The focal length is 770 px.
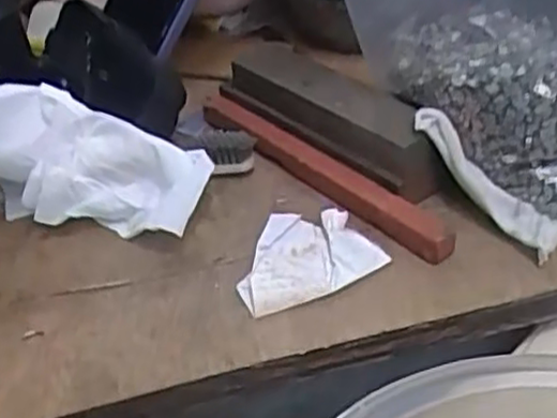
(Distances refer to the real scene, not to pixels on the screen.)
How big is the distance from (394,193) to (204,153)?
0.079 metres

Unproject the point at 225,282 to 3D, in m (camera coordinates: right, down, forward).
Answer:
(-0.020, 0.027, 0.288)

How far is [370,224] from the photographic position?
0.304 metres

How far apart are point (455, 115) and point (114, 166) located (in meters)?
0.135

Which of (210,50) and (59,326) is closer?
(59,326)

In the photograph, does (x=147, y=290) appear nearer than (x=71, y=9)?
Yes

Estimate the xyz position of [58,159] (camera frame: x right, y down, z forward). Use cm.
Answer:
(-8.6, -1.9, 30.4)

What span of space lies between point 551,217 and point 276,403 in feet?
0.408

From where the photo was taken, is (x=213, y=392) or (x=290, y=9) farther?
(x=290, y=9)

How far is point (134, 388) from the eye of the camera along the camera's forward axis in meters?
0.252

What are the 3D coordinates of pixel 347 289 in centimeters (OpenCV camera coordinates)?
(2.5, 2.9, 27.5)

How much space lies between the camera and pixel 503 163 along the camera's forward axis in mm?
294

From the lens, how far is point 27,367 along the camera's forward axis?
0.859 ft

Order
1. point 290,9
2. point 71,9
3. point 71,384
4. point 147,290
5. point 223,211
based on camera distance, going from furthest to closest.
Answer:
1. point 290,9
2. point 71,9
3. point 223,211
4. point 147,290
5. point 71,384

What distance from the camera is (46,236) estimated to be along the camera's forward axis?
0.314 meters

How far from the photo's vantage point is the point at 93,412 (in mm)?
249

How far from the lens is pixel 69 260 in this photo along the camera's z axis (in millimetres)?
305

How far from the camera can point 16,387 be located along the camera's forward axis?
0.255m

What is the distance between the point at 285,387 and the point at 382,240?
0.070 metres

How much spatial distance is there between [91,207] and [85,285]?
3.6 cm

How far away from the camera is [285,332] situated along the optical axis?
10.37 inches

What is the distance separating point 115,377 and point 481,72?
17.3 cm

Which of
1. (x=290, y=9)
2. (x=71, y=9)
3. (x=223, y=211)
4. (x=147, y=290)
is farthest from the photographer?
(x=290, y=9)
